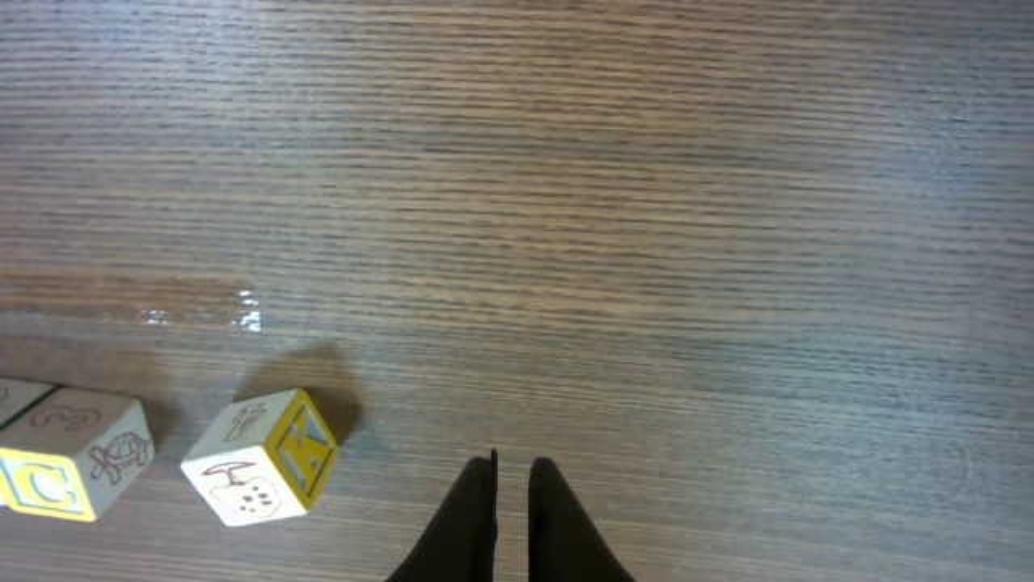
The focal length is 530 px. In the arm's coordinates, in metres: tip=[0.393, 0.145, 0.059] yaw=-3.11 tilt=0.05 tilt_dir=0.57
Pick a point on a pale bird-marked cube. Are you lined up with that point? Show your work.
Pale bird-marked cube: pixel (256, 466)
Spot straight below the gripper: (522, 303)
Gap right in the image ≈ -0.077 m
Gap up in the image ≈ -0.042 m
Image right, in the arm's axes = (cos(yaw), sin(yaw)) = (cos(-3.11), sin(-3.11)) = (-1.000, -0.032)
Image up, in the arm's axes = (-sin(yaw), cos(yaw)) = (0.032, -1.000)
Move = gap right · image right + gap up · image up = -0.077 · (-1.000, -0.032) + (-0.042) · (0.032, -1.000) = (0.076, 0.044) m
Goal = tip + move = (0.393, 0.145) + (0.076, 0.044) = (0.469, 0.189) m
Length of the move = √(0.076² + 0.044²) = 0.088 m
Lined up (within 0.02 m)? 0.088 ≥ 0.02, so no
